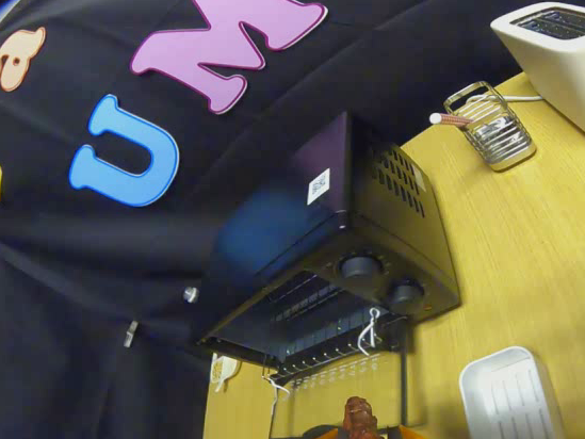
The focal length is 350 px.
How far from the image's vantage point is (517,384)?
21.7 cm

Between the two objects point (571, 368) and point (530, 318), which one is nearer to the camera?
point (571, 368)

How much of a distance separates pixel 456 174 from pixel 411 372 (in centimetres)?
33.2

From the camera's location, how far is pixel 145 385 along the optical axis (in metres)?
1.04

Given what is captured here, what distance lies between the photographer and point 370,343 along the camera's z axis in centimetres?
36.8

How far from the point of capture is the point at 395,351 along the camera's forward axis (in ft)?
1.17

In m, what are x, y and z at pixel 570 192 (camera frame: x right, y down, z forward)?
(0.303, -0.055, 0.302)

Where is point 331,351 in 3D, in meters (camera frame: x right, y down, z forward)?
(0.048, 0.197, 0.425)

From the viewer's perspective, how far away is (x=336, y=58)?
63.4 centimetres

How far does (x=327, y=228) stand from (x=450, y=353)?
8.15 inches

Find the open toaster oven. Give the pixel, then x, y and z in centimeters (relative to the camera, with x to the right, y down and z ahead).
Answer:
[340, 263], at (4.1, 4.3, 29.5)

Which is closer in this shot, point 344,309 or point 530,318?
point 530,318

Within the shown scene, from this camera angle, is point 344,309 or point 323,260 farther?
point 344,309

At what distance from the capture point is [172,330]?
111.1 centimetres

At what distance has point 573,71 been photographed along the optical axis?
0.675 feet

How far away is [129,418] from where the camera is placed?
95.4 cm

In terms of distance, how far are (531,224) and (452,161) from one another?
0.691 ft

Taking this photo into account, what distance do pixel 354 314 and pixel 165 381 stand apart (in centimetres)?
97.0
